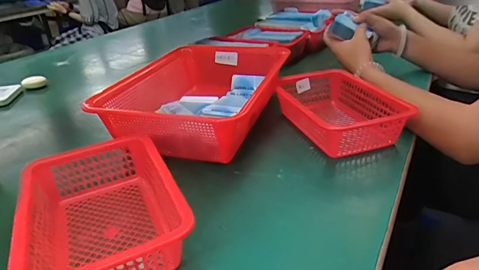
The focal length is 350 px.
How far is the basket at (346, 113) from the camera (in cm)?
57.6
